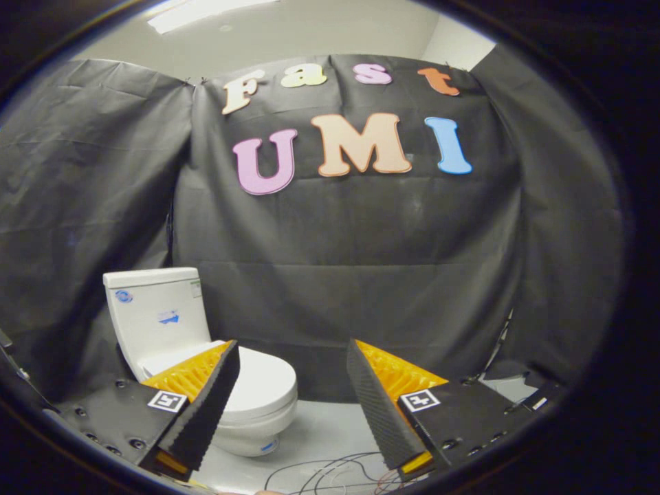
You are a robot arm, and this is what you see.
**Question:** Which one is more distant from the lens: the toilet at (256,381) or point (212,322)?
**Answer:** Point (212,322)

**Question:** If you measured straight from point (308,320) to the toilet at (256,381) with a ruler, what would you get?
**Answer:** 40.5 cm

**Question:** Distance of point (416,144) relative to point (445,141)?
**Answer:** 13.6 cm

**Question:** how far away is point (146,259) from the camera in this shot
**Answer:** 71.5 cm

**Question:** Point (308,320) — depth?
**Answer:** 79.9 cm

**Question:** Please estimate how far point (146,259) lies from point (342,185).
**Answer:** 86.8 cm

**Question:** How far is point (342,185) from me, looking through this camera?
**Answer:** 76.3 cm

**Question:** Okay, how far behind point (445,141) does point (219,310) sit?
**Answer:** 15.0 cm

